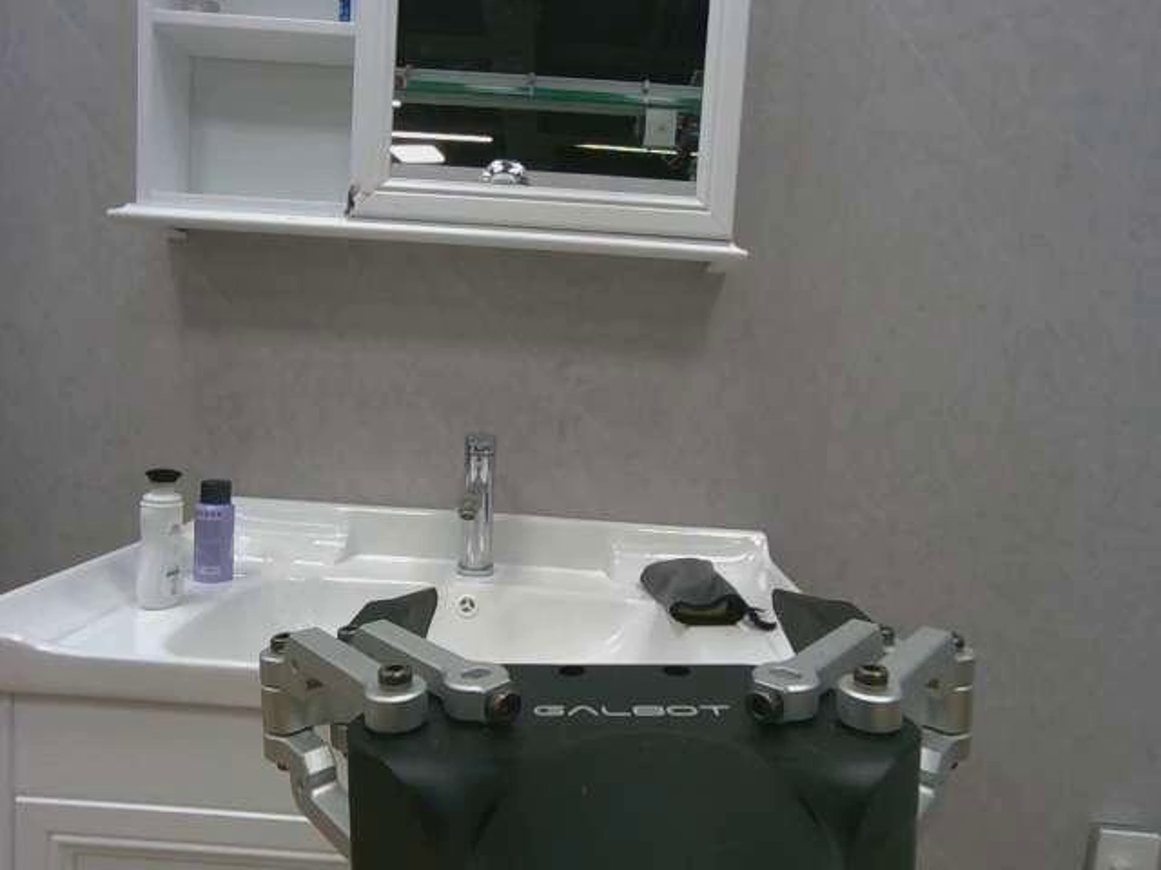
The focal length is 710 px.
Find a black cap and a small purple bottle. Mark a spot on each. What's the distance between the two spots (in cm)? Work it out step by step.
Black cap: pixel (164, 475), depth ≈ 71.5 cm
Small purple bottle: pixel (214, 531), depth ≈ 80.4 cm
Offset across the image ≈ 6.9 cm
Depth offset = 80.4 − 71.5 = 8.9 cm
Straight-line distance = √(offset across the image² + depth offset²) = √(6.9² + 8.9²) = 11.3 cm
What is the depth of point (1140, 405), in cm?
94.8
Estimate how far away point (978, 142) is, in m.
0.917
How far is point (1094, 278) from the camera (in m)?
0.932
